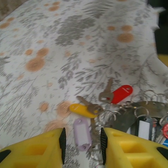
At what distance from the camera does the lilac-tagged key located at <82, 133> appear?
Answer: About 20.1 centimetres from the camera.
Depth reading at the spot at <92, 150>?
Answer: I'd say 18.6 centimetres.
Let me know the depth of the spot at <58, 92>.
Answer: Looks like 25.3 centimetres.
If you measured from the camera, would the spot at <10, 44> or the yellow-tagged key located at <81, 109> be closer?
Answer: The yellow-tagged key located at <81, 109>, by the look of it.
